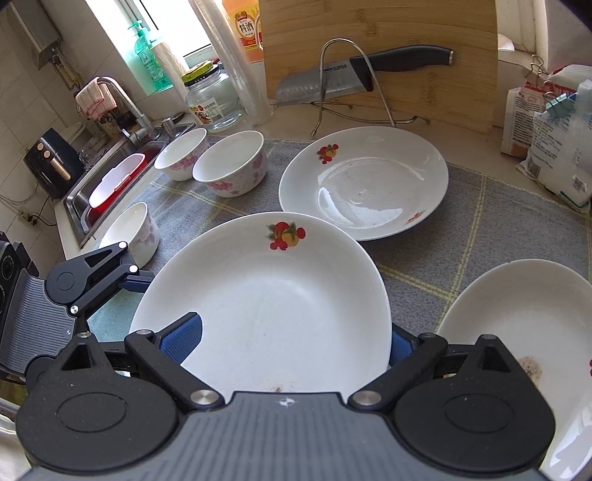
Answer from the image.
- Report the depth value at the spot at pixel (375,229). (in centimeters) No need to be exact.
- 25 cm
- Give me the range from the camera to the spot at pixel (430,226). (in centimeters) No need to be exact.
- 24 cm
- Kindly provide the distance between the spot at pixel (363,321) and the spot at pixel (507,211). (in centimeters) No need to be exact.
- 22 cm
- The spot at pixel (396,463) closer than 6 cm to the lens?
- yes
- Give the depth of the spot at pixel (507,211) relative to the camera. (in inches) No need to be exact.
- 8 in
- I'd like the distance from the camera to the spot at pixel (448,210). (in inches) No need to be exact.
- 10 in
